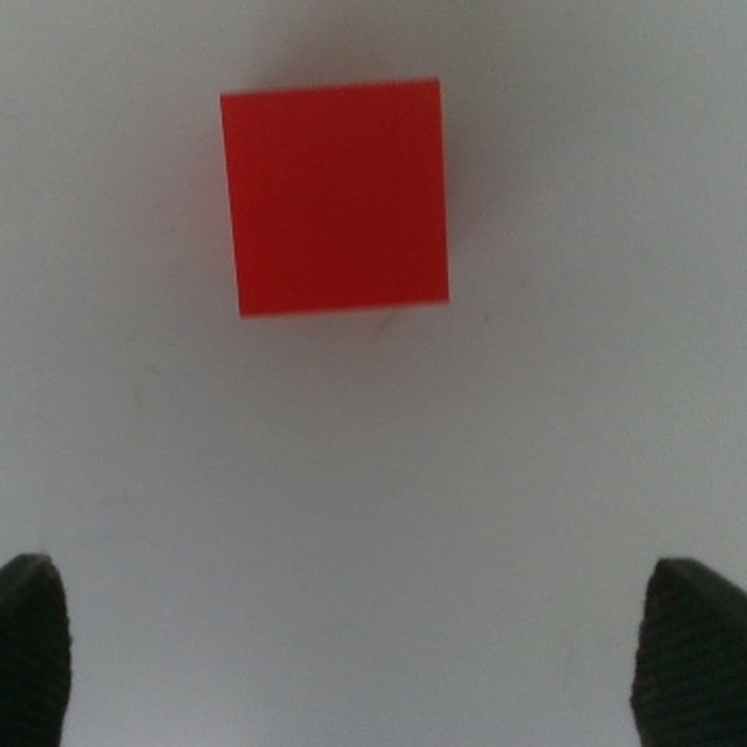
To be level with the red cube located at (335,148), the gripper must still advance 10.8 cm.
